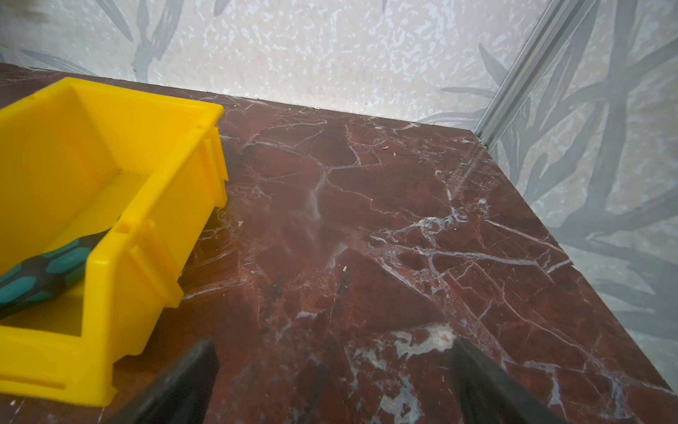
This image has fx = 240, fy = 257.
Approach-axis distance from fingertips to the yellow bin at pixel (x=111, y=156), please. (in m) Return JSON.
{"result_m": 0.153}
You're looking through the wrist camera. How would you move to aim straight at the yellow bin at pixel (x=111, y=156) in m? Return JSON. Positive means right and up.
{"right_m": -0.206, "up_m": 0.034}
